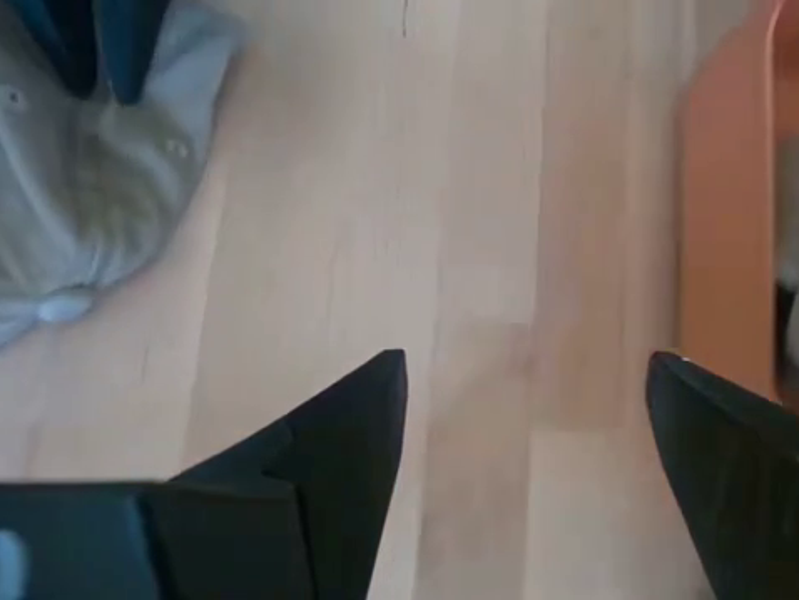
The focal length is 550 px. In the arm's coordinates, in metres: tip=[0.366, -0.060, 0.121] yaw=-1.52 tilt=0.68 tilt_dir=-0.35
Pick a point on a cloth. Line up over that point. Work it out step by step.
Cloth: pixel (71, 172)
Going straight down, the gripper lands at: (406, 421)
Error right in the picture ≈ -0.134 m
Error up in the picture ≈ 0.089 m
Picture right, in the arm's axes = (cos(yaw), sin(yaw)) = (cos(-1.52), sin(-1.52)) = (0.051, -0.999)
Picture up, in the arm's axes = (-sin(yaw), cos(yaw)) = (0.999, 0.051)
Move = error right × picture right + error up × picture up = -0.134 × (0.051, -0.999) + 0.089 × (0.999, 0.051) = (0.082, 0.138) m
New position = tip + move = (0.366, -0.060) + (0.082, 0.138) = (0.448, 0.078) m
Length of the move = √(0.082² + 0.138²) = 0.161 m
Lined up before moving (within 0.02 m)? 0.161 ≥ 0.02, so no
